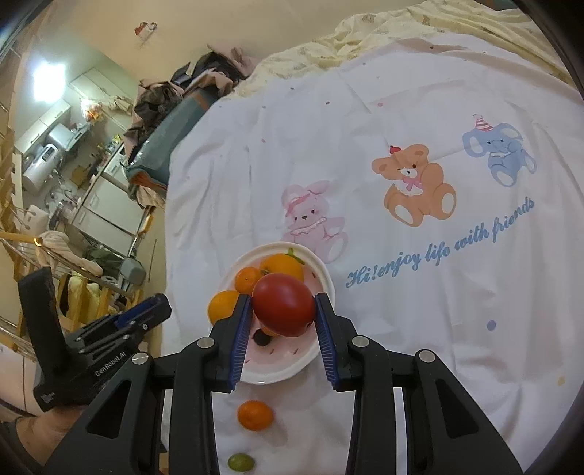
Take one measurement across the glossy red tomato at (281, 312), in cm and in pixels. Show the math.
Real size ≈ 3.3 cm
Edges: (276, 334), (290, 275)
Size in pixels = √((290 − 276)² + (334 − 275)²) = 61 px
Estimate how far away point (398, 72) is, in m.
0.356
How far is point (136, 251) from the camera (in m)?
2.095
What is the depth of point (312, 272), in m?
0.283
